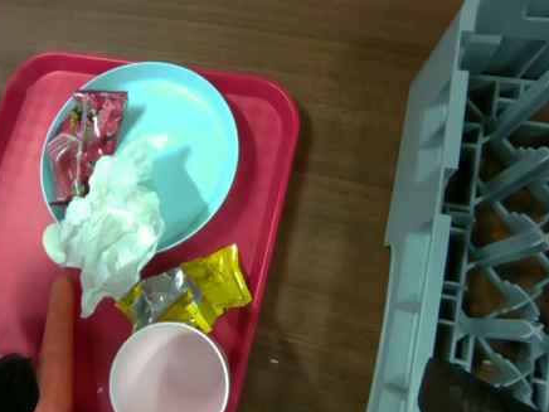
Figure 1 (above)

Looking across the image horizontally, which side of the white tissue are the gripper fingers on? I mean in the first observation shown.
right
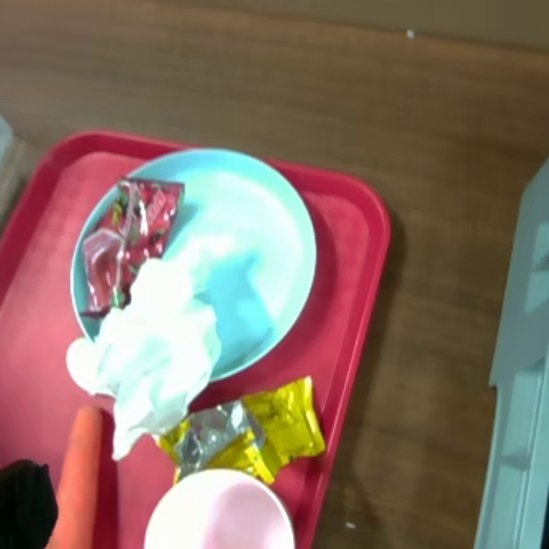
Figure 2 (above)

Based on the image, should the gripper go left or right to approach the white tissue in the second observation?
left
